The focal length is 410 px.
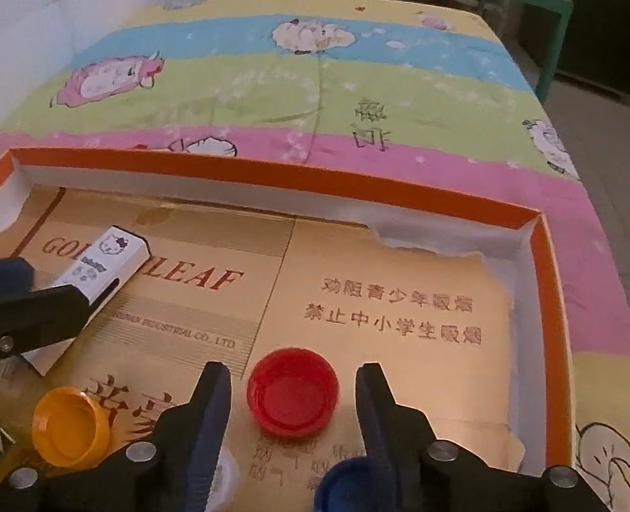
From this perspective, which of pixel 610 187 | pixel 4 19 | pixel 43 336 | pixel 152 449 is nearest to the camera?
pixel 152 449

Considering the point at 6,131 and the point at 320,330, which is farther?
the point at 6,131

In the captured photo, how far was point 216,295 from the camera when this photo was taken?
0.538 ft

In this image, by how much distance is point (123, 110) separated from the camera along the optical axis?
0.902 ft

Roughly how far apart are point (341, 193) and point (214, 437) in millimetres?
117

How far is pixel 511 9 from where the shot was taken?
1670 mm

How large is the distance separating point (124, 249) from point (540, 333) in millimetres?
176

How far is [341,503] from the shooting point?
0.11m

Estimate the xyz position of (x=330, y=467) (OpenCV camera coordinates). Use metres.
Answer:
(0.006, 0.069, 0.121)

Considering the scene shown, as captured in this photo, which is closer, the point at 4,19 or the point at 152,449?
the point at 152,449

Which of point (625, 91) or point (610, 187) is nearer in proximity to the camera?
point (610, 187)

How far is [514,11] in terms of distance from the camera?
167.7 centimetres

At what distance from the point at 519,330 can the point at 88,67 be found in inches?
17.36

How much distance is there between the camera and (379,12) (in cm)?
42.8

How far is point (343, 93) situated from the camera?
0.924ft

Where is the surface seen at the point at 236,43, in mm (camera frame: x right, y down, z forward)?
(-74, -207, 351)

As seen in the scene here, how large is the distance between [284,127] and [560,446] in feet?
0.74

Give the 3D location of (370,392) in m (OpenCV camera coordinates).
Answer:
(0.015, 0.036, 0.103)

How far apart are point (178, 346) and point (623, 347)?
0.20m

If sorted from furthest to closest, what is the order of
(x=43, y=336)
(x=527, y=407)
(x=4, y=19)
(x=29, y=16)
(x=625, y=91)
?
(x=625, y=91)
(x=29, y=16)
(x=4, y=19)
(x=527, y=407)
(x=43, y=336)

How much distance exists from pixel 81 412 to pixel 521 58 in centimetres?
214.1

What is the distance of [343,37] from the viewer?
0.36 metres

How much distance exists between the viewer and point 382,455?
8.4 cm
